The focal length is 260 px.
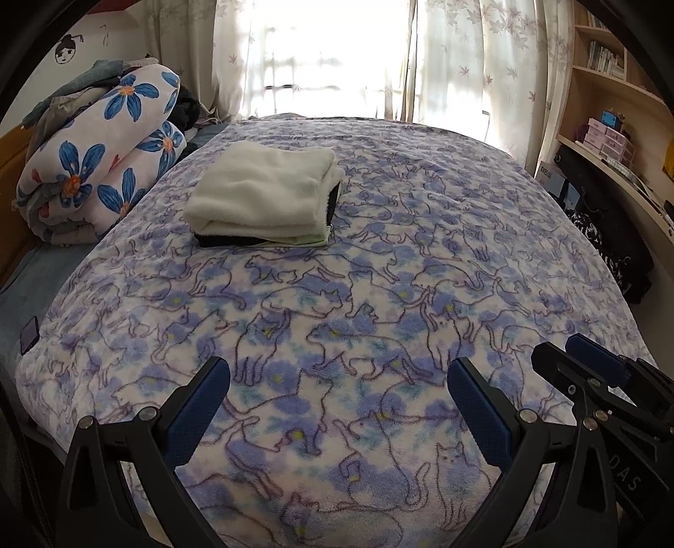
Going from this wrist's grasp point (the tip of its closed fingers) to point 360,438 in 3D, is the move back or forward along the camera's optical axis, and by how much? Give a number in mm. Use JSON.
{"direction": "forward", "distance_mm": 107}

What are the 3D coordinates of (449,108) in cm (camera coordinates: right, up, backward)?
(62.4, 97.4, -107.1)

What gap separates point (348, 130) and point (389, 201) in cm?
60.3

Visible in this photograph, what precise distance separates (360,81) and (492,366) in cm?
140.9

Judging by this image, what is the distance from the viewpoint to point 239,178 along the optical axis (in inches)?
18.13

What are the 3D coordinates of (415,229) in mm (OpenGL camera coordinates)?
(167, 118, -515)

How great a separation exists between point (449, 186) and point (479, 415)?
28.64 inches

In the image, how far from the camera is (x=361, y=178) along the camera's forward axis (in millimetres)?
650

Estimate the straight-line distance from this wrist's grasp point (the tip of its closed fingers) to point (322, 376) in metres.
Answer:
0.17

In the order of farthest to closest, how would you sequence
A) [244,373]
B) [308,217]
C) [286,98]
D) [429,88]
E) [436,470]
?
[286,98] → [429,88] → [308,217] → [244,373] → [436,470]

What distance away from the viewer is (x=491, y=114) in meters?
1.05

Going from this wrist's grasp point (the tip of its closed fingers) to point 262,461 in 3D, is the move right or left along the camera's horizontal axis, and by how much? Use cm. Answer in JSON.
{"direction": "left", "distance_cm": 7.3}

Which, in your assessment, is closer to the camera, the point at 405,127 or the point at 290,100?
the point at 405,127

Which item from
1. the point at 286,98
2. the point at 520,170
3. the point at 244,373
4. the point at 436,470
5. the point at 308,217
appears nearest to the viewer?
the point at 436,470

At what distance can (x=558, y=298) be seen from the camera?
0.39m

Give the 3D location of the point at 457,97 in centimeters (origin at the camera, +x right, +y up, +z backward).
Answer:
(65.9, 101.8, -100.9)

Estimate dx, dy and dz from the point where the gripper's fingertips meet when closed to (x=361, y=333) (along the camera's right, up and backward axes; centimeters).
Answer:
(3.5, -2.8, -21.2)

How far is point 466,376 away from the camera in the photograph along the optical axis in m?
0.09

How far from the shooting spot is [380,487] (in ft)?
0.63

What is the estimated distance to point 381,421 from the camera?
0.830 ft

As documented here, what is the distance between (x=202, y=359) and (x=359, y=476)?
23.6cm

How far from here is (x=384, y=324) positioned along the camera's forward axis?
0.35 metres

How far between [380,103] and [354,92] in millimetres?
153

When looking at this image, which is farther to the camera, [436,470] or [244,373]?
[244,373]

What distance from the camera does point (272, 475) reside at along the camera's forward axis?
0.652 feet

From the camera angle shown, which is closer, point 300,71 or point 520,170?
point 520,170

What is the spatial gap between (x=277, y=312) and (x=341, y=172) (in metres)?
0.38
